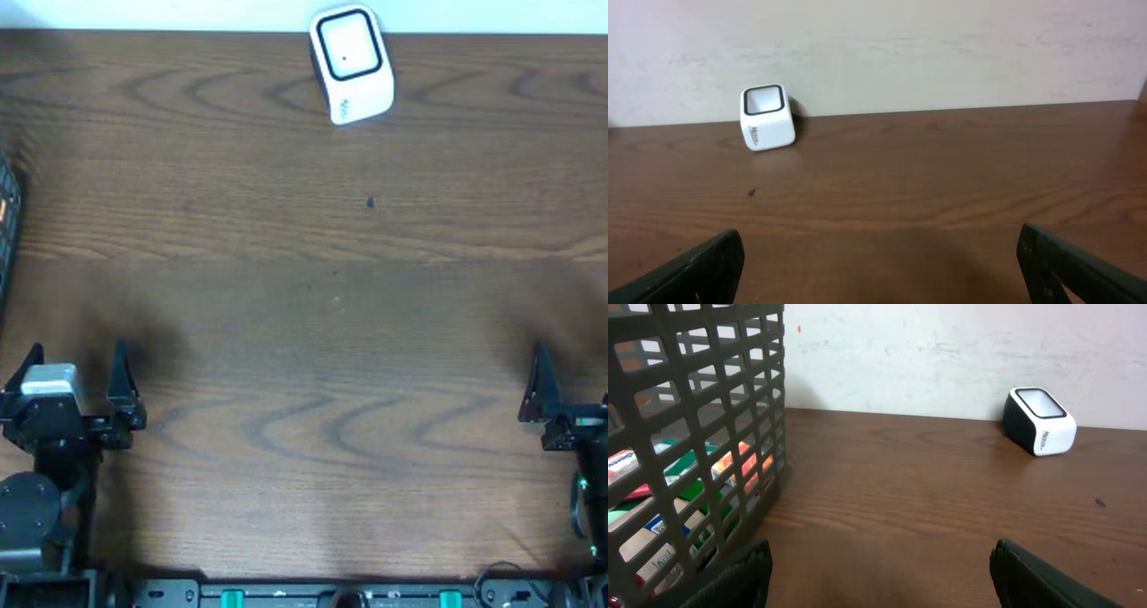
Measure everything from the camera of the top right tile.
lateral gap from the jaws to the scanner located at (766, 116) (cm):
left: 19.1
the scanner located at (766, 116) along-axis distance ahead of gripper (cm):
38.3
